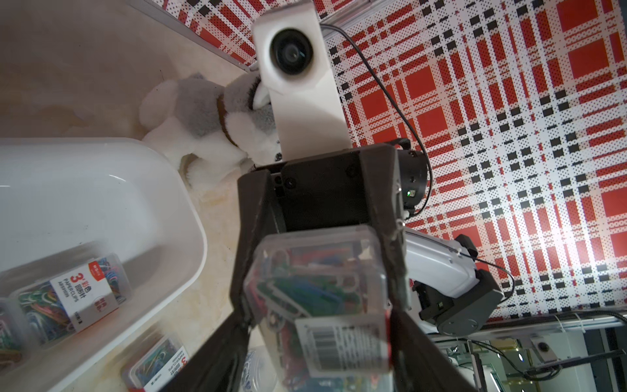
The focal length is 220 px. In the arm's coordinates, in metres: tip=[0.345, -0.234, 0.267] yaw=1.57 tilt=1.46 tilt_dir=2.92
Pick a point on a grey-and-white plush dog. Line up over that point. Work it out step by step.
Grey-and-white plush dog: at (203, 118)
Where the gripper would land: (67, 373)
Gap right in the picture ≈ -0.049 m, after correcting for the viewing angle (in raw pixels, the point is right of the landing spot)
Gap up in the picture ≈ 0.248 m
Picture right, in the arm's axes = (cos(yaw), sin(yaw)) = (cos(1.57), sin(1.57)) = (0.001, 1.000)
Picture up, in the arm's axes = (-sin(yaw), cos(yaw)) = (-1.000, 0.001)
Move = gap right × picture right + gap up × picture up = -0.049 × (0.001, 1.000) + 0.248 × (-1.000, 0.001) = (-0.248, -0.049) m
Target = tip + move = (0.345, -0.234) + (-0.248, -0.049) = (0.097, -0.283) m
Length of the move = √((-0.248)² + (-0.049)²) = 0.253 m
Lined up before moving (within 0.02 m)? 0.253 ≥ 0.02, so no
